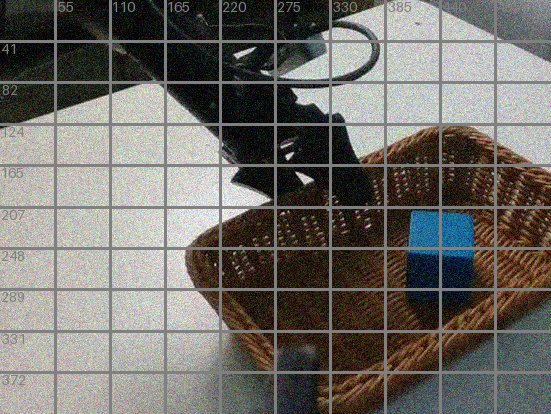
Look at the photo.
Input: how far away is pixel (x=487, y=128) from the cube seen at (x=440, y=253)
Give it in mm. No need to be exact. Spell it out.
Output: Two hundred eighty-eight millimetres.
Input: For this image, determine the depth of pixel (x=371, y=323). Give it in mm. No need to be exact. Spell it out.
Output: Five hundred sixty-eight millimetres.
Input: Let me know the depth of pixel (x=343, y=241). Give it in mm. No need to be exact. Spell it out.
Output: Six hundred forty-three millimetres.
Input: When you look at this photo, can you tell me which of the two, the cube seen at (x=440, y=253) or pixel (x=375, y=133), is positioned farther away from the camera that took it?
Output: Pixel (x=375, y=133).
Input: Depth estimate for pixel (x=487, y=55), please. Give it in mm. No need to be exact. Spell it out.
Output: Nine hundred thirteen millimetres.
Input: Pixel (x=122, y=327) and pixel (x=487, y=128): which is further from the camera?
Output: Pixel (x=487, y=128).
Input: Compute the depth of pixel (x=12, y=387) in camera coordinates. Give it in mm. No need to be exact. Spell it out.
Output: Five hundred fifty-seven millimetres.
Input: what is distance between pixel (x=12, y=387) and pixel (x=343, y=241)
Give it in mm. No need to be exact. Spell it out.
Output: Two hundred eighty-nine millimetres.
